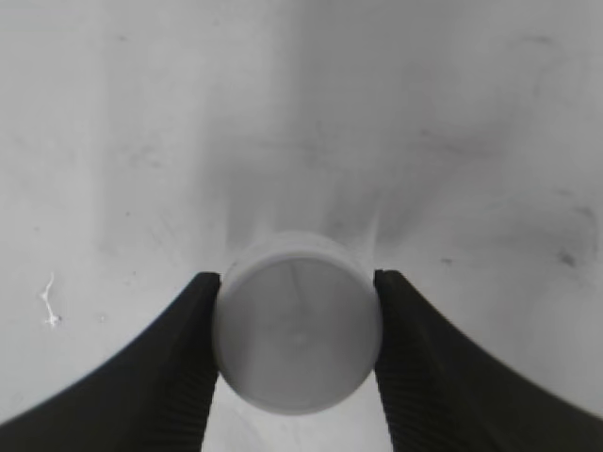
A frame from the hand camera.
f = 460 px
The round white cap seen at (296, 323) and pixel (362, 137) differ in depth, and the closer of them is the round white cap seen at (296, 323).
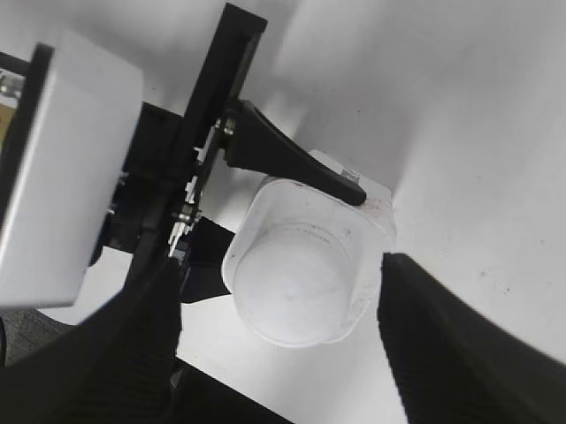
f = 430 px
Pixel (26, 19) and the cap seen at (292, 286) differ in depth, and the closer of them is the cap seen at (292, 286).
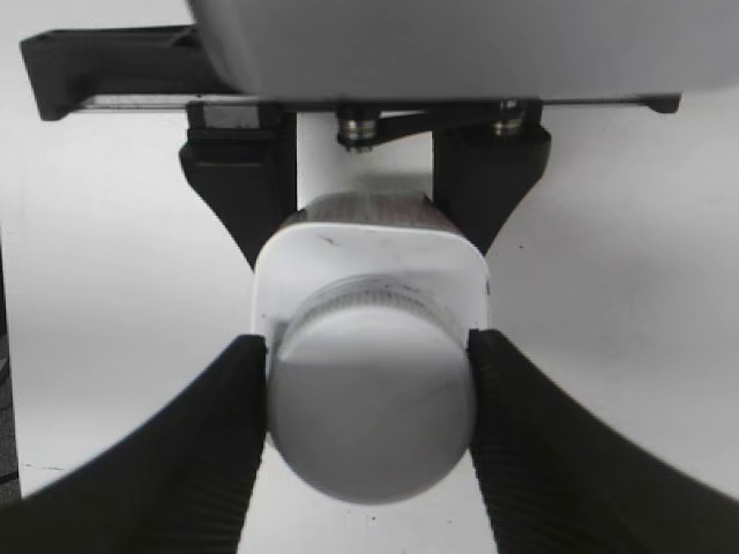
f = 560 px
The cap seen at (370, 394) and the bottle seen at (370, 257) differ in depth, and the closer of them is the cap.
